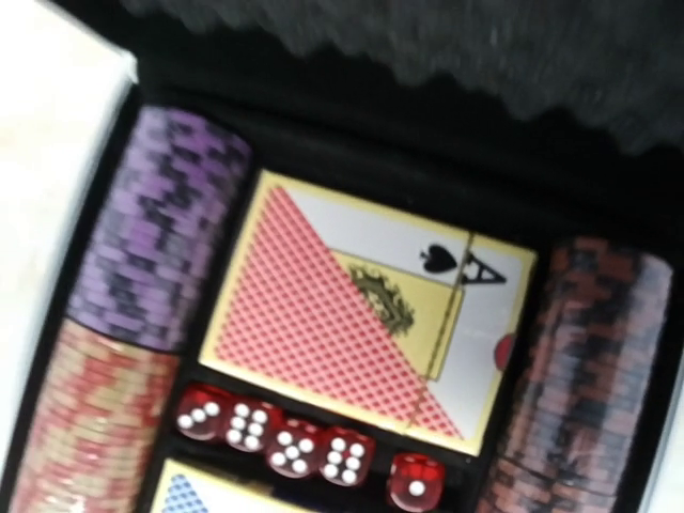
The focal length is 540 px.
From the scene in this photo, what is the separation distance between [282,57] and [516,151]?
7.6 cm

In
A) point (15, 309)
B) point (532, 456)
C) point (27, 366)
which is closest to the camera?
point (532, 456)

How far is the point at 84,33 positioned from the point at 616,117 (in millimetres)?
210

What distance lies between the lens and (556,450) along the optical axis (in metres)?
0.14

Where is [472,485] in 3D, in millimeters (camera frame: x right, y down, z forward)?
(42, 70, 157)

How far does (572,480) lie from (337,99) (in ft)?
0.42

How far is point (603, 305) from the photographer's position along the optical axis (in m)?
0.14

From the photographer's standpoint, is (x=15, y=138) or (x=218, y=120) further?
(x=15, y=138)

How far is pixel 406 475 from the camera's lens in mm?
161

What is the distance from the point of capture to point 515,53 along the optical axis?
0.13 metres

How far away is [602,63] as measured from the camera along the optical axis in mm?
115

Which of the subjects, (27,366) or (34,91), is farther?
(34,91)

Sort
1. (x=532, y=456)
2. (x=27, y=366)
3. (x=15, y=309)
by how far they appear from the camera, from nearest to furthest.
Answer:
1. (x=532, y=456)
2. (x=27, y=366)
3. (x=15, y=309)

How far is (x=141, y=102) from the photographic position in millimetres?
169

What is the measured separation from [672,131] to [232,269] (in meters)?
0.14

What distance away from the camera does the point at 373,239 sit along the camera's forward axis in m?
0.17

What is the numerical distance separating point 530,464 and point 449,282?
2.28 inches

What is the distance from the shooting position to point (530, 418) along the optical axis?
146 mm

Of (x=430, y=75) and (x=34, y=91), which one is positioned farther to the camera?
(x=34, y=91)

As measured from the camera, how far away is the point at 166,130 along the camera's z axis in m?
0.16

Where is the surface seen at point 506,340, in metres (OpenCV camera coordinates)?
(0.051, 0.025, 0.160)

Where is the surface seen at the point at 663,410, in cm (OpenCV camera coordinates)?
(10.1, 4.8, 15.0)

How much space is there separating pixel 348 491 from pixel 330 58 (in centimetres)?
13.2
